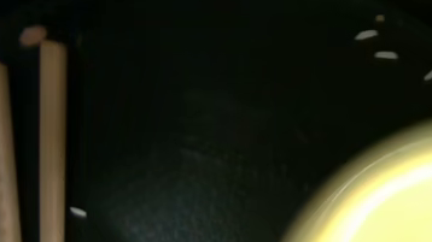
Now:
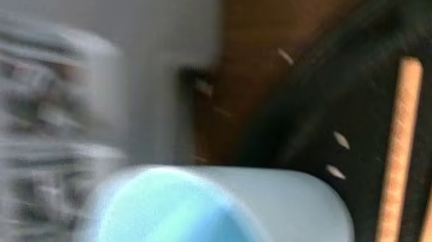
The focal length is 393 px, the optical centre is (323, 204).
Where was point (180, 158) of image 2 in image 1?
out of view
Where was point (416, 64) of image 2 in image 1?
out of view
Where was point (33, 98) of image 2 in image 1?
out of view
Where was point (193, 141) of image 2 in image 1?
out of view
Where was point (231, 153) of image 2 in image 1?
out of view
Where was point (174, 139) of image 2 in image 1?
out of view
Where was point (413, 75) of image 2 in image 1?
out of view
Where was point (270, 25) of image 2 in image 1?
out of view
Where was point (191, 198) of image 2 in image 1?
out of view
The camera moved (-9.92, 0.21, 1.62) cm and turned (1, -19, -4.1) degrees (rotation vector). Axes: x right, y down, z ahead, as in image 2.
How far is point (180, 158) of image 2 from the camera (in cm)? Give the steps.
Same point in image 1: out of view, so can't triangulate
Estimated depth ≈ 19.3 cm
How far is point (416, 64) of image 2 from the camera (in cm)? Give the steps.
Same point in image 1: out of view, so can't triangulate
Estimated depth ≈ 15.5 cm
